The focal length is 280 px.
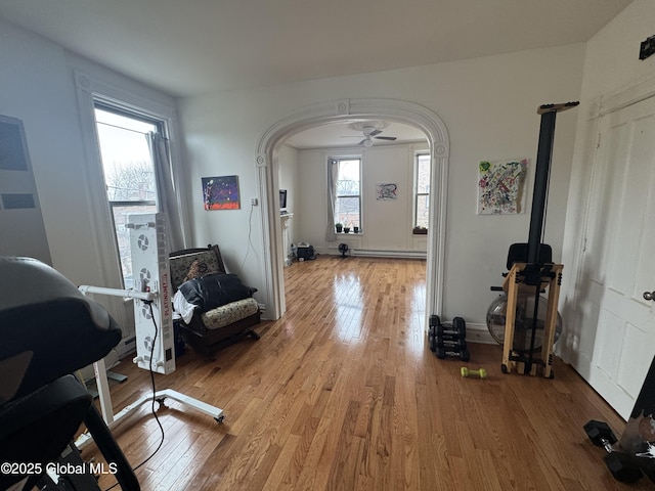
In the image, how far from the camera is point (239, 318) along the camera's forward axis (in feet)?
9.49

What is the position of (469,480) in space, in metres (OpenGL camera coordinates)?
(0.75, -1.25, -1.49)

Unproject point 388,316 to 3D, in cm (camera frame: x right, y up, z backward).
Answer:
(77, -90, -357)

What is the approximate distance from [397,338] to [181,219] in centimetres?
293

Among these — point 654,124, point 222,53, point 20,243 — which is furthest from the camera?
point 222,53

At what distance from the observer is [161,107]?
3.20 m

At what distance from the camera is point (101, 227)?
102 inches

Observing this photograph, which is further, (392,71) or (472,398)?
(392,71)

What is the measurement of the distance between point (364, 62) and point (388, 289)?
3.19m

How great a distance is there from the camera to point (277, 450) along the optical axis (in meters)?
1.70

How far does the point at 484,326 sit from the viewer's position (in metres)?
2.89

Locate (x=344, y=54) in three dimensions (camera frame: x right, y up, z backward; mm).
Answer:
(148, 1671, -2461)

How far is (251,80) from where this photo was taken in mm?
2951

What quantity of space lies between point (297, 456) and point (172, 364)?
102 cm

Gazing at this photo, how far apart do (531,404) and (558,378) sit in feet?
1.63

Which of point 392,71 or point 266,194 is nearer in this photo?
point 392,71

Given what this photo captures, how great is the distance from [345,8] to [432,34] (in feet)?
2.49

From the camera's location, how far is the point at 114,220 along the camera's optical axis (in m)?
2.80

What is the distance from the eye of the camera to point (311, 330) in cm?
324

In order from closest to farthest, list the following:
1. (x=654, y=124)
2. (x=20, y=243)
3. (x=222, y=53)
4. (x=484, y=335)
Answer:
(x=654, y=124), (x=20, y=243), (x=222, y=53), (x=484, y=335)

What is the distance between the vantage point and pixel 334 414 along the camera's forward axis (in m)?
1.97

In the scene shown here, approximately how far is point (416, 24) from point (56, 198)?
10.1 feet

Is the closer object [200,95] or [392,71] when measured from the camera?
[392,71]
